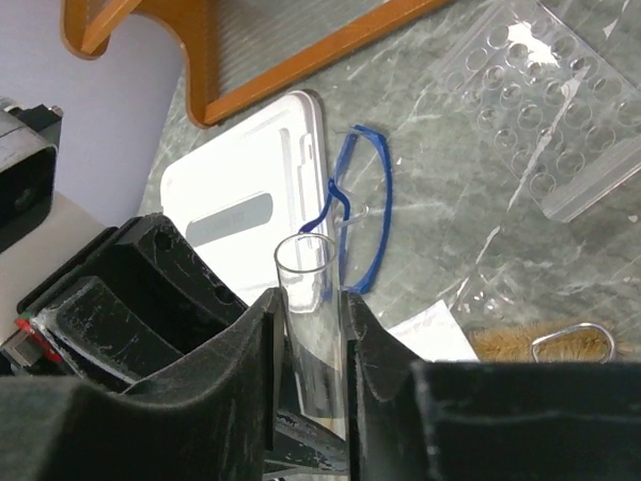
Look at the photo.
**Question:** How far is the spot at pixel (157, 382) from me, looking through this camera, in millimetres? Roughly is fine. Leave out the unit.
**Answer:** 78

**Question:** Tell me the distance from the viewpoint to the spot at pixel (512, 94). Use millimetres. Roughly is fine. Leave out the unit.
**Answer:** 315

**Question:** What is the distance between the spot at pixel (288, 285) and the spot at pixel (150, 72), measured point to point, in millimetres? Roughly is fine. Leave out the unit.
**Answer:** 590

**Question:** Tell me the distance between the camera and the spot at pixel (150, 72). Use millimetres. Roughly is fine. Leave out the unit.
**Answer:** 633

